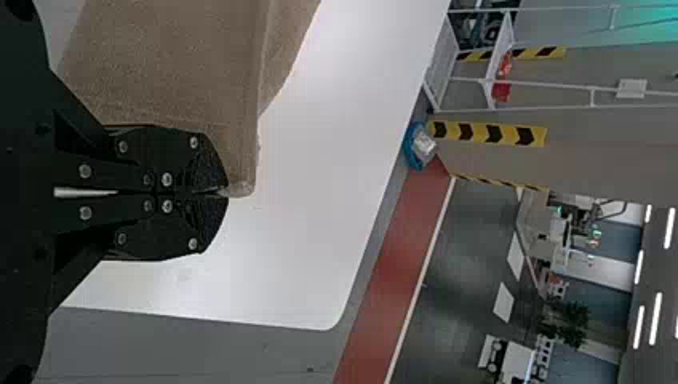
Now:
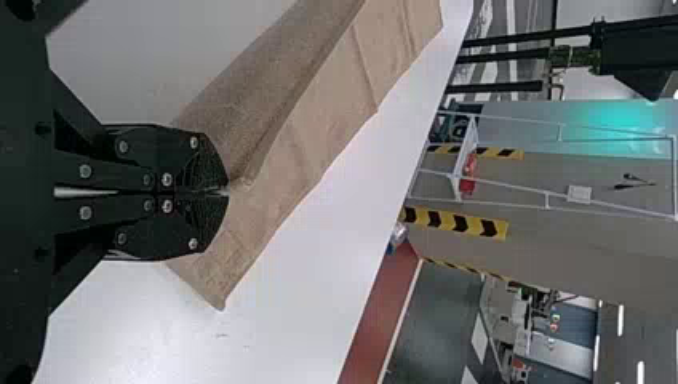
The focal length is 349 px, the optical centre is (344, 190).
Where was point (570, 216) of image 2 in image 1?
[618, 114]
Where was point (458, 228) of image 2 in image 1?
[491, 138]
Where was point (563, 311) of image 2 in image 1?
[605, 228]
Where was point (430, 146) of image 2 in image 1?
[460, 54]
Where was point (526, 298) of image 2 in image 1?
[566, 216]
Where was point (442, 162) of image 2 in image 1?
[472, 71]
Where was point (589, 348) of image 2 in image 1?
[631, 263]
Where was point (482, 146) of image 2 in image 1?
[518, 47]
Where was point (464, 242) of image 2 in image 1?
[498, 153]
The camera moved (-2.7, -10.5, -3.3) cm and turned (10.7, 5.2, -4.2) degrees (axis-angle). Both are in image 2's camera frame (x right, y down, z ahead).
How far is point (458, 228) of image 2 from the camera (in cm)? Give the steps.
In image 1: (491, 138)
Lens distortion: small
Without the rotation = (491, 138) rotated by (-10.7, -5.2, 4.2) degrees = (455, 213)
Disparity in y = 213 - 228 = -15 px
Pixels from centre = 213 - 190 = 23 px
Depth = (focal length * move down - pixels from centre * move ahead) / disparity = (349 * (-10.5) - 23 * (-3.3)) / (-15) = (-3664.5 - (-75.9)) / (-15) = -3588.6 / (-15) = 239.2 cm
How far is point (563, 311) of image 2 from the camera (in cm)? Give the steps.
In image 1: (605, 228)
Lens distortion: small
Without the rotation = (605, 228) rotated by (-10.7, -5.2, 4.2) degrees = (563, 309)
Disparity in y = 309 - 311 = -2 px, too small to triangulate
Depth by eye ~ 1197.7 cm
